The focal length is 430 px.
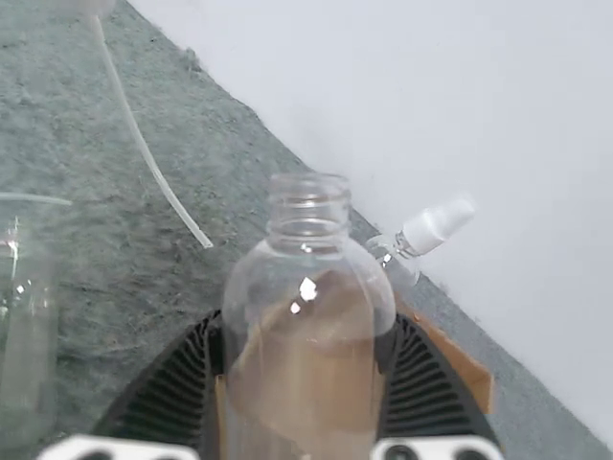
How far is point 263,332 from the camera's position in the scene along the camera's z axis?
111 mm

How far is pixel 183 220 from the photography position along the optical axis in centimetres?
32.6

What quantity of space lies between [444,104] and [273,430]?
0.370m

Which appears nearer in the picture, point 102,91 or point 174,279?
point 174,279

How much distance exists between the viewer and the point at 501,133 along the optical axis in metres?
0.397

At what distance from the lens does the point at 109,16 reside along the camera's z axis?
1.615 ft

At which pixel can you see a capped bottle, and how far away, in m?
[426,231], 0.259 m

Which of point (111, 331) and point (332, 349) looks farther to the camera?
point (111, 331)

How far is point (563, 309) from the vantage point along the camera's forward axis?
16.26 inches

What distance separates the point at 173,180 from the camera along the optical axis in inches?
13.88

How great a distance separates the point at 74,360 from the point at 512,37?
1.314ft

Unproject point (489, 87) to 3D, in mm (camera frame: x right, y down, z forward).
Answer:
(156, -129, 389)

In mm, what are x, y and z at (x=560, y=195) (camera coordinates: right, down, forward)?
(220, -32, 389)

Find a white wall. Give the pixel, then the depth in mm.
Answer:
(431, 96), 414 mm

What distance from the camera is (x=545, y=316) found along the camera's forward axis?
1.388 feet

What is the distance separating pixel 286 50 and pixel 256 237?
231 mm

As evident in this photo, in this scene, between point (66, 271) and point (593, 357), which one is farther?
point (593, 357)

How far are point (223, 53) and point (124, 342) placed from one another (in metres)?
0.376

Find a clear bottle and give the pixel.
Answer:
(306,288)

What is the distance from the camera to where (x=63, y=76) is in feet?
1.227
